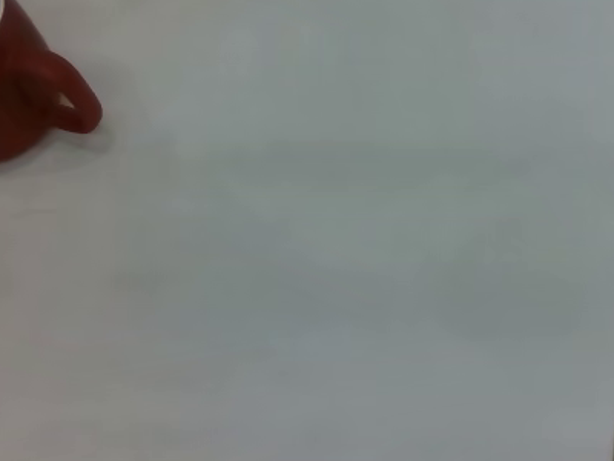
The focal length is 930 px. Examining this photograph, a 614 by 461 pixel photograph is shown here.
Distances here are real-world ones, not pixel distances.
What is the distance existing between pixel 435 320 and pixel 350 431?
0.253ft

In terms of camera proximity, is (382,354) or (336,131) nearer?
(382,354)

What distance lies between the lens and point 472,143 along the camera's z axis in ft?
1.86

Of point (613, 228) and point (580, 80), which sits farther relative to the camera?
point (580, 80)

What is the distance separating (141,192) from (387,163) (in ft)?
0.48

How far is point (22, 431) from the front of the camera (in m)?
0.50

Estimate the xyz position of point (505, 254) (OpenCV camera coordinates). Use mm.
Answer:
(114, 14, 529)

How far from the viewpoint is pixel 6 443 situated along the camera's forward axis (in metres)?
0.50

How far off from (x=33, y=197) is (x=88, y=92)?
0.230 ft

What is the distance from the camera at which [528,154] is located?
560 millimetres

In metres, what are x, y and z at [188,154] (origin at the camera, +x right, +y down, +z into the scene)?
(-0.072, -0.046, 0.574)

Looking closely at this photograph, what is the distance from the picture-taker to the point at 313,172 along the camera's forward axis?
1.845 ft

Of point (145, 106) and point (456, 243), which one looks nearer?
point (456, 243)

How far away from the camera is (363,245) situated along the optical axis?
53.8cm

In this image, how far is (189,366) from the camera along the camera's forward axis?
1.672 ft

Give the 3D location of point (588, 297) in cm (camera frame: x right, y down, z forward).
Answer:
(15.7, 3.7, 51.4)

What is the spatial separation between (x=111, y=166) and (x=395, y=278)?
0.610ft

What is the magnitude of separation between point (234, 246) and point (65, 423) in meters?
0.13

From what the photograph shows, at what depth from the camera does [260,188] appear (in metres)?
0.56

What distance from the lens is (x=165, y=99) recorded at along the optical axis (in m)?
0.59

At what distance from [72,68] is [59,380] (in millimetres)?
175
